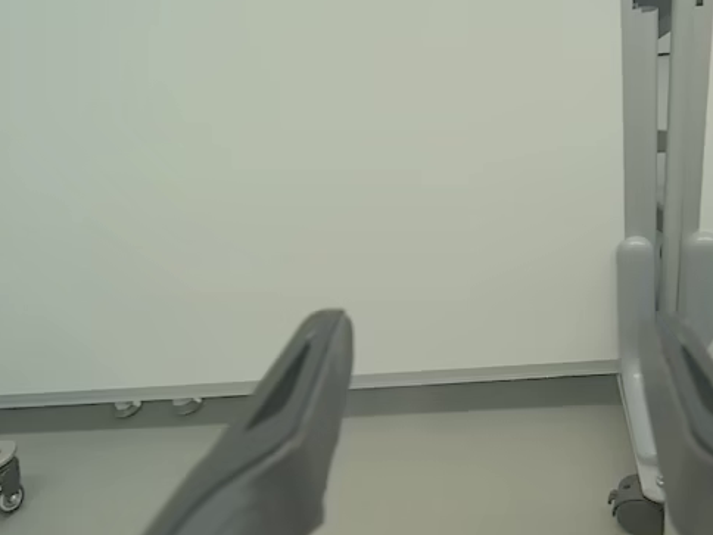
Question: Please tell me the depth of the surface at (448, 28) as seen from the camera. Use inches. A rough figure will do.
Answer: 26 inches.

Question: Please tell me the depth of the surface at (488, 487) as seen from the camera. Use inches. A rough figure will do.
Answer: 30 inches.

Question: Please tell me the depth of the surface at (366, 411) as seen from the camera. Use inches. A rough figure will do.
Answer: 36 inches.

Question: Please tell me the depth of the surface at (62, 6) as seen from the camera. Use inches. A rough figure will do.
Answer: 29 inches.

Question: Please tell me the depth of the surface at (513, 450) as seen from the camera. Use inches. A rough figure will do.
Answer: 32 inches.

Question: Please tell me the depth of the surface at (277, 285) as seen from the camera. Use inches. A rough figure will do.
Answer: 33 inches.

